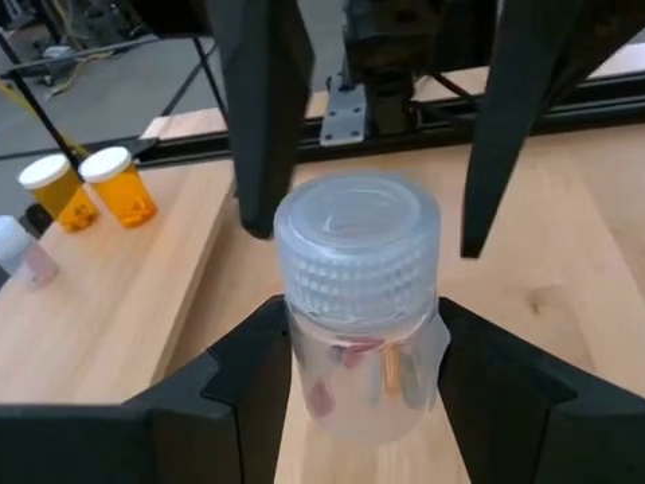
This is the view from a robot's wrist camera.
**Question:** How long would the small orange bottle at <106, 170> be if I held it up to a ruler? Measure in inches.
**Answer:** close to 2.9 inches

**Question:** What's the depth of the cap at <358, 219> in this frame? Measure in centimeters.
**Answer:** Approximately 7.6 centimeters.

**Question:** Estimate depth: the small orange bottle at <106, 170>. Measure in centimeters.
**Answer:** It's about 37.8 centimeters away.

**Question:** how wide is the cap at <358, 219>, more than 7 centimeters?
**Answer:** no

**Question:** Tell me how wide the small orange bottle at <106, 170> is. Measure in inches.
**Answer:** 1.5 inches

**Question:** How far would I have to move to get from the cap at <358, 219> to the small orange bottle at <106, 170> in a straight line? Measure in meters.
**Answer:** Somewhere around 0.363 meters.

